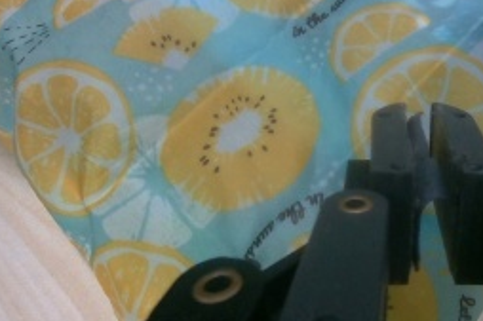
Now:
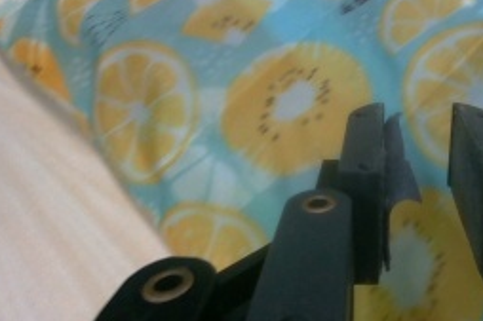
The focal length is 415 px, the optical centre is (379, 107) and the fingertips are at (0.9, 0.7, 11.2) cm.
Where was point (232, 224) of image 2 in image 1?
[168, 264]
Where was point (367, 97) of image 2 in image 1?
[316, 127]
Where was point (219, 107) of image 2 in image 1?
[158, 137]
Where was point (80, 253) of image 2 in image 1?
[14, 286]
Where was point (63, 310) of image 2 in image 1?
out of view
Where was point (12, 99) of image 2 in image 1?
out of view
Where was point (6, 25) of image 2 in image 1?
out of view
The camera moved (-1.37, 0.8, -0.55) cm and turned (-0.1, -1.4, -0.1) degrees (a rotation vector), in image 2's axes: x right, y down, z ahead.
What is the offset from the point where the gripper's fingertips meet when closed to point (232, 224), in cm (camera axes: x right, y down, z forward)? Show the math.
In image 1: (168, 264)
Lens distortion: small
Corrected for the turn = (168, 264) rotated by (0.1, 1.4, 0.1) degrees = (180, 261)
Disparity in x = 180 - 232 = -52 px
Pixels from centre = 180 - 379 = -199 px
Depth = (focal length * move right - pixels from centre * move ahead) / disparity = (415 * (-1.37) - (-199) * (-0.55)) / (-52) = (-568.55 - 109.45) / (-52) = -678 / (-52) = 13.0 cm
Right of the camera = (x - centre x) * depth / focal length = (232 - 379) * 13.0 / 415 = -4.6 cm
Down from the camera = (y - centre y) * depth / focal length = (224 - 107) * 13.0 / 415 = 3.7 cm
From the fingertips = (right, down, depth) - fingertips = (-4.6, 3.7, 13.0) - (0.9, 0.7, 11.2) = (-5.5, 3.0, 1.8) cm
Would the fingertips close on that exact spot? no
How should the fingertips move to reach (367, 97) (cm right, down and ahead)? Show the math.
In image 1: (316, 127)
Lens distortion: small
Corrected for the turn = (316, 127) rotated by (0.1, 1.4, 0.1) degrees = (326, 126)
Disparity in x = 326 - 367 = -41 px
Pixels from centre = 326 - 379 = -53 px
Depth = (focal length * move right - pixels from centre * move ahead) / disparity = (415 * (-1.37) - (-53) * (-0.55)) / (-41) = (-568.55 - 29.15) / (-41) = -597.7 / (-41) = 14.6 cm
Right of the camera = (x - centre x) * depth / focal length = (367 - 379) * 14.6 / 415 = -0.4 cm
Down from the camera = (y - centre y) * depth / focal length = (97 - 107) * 14.6 / 415 = -0.4 cm
From the fingertips = (right, down, depth) - fingertips = (-0.4, -0.4, 14.6) - (0.9, 0.7, 11.2) = (-1.3, -1.1, 3.4) cm
Would the fingertips close on that exact spot? no
